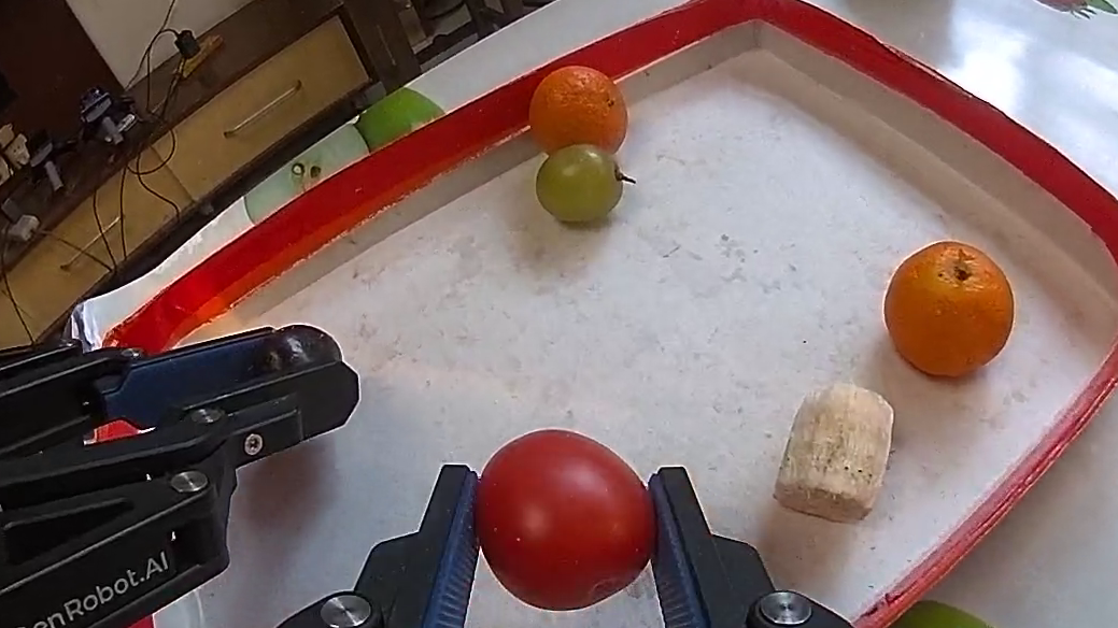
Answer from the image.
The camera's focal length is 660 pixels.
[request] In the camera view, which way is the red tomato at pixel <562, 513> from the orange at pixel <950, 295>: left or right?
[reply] Left.
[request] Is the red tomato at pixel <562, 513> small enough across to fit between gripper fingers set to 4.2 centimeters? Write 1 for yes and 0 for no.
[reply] 1
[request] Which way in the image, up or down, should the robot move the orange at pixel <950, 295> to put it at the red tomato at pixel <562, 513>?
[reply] Down.
